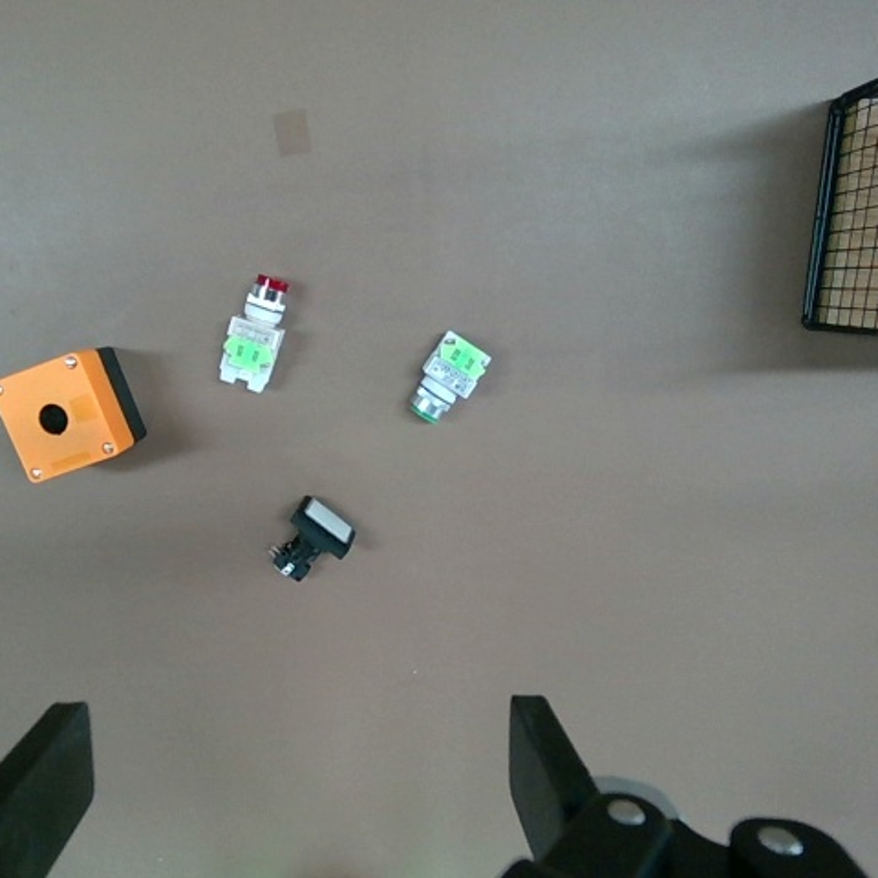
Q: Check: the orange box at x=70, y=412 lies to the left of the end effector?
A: Yes.
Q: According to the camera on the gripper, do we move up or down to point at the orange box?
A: Up.
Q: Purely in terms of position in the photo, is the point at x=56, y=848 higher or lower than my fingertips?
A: Lower.
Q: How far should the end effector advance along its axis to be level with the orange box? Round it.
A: Around 34 centimetres.
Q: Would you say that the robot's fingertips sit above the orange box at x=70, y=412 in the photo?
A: No.
